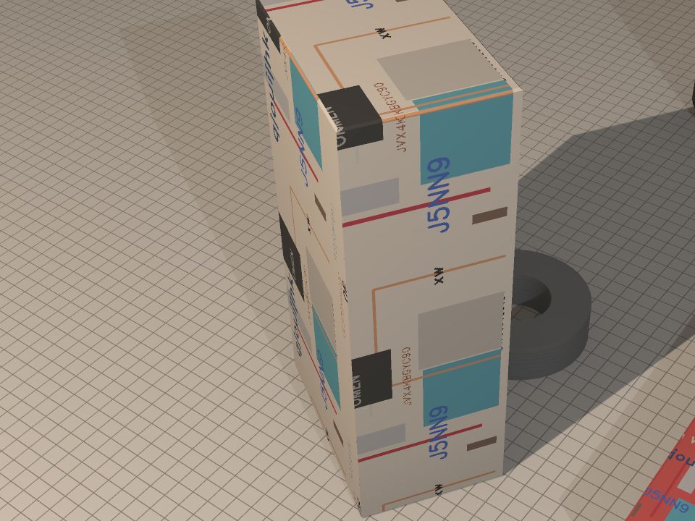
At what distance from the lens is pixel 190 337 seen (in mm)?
548

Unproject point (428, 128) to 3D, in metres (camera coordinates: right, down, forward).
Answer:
(0.024, -0.040, 0.358)

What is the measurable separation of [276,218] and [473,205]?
0.245m

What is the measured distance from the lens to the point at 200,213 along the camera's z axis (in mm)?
622

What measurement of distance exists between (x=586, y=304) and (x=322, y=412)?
0.129 meters

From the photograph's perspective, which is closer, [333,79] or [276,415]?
[333,79]

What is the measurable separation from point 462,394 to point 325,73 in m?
0.136

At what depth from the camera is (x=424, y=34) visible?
389mm

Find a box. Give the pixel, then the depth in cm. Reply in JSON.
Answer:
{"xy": [396, 235], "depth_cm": 38.0}

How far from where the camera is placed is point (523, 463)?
18.93 inches

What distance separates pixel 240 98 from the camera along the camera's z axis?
2.323ft

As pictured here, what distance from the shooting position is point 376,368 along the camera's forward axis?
414 mm

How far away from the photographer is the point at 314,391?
0.497m

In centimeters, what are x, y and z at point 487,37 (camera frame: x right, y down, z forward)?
(8.9, -14.2, 75.0)

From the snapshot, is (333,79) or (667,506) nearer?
(333,79)

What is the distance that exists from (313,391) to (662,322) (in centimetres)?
16.6

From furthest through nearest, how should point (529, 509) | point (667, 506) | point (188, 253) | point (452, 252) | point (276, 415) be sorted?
point (188, 253)
point (276, 415)
point (529, 509)
point (667, 506)
point (452, 252)

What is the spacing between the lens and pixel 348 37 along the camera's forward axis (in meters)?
0.389
